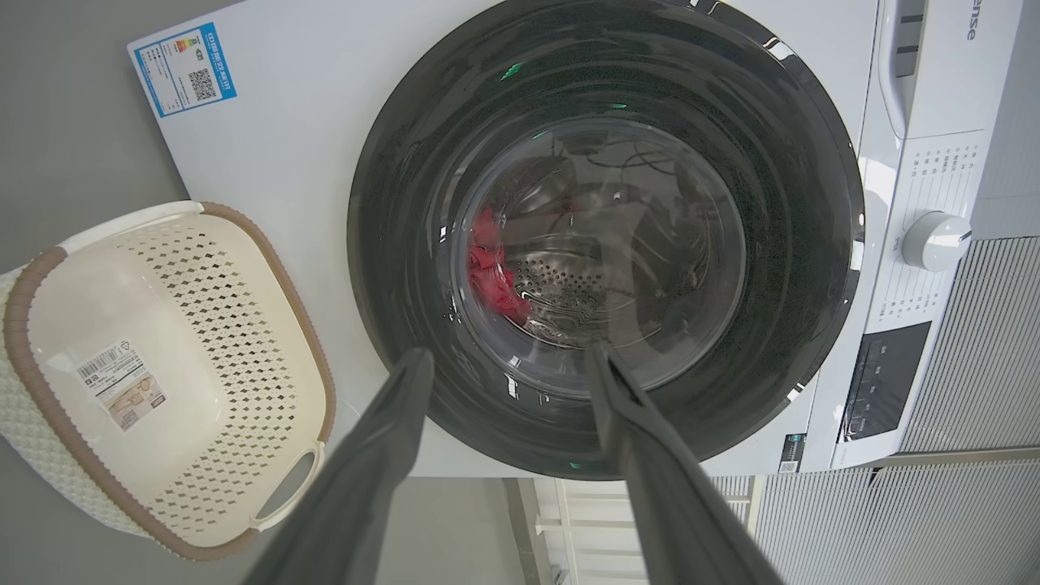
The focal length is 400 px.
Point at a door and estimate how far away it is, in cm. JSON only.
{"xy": [390, 243], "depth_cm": 39.2}
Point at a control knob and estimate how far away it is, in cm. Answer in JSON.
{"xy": [935, 241], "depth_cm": 34.2}
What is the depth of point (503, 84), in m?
0.33
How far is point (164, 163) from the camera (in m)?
0.43
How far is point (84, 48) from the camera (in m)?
0.36
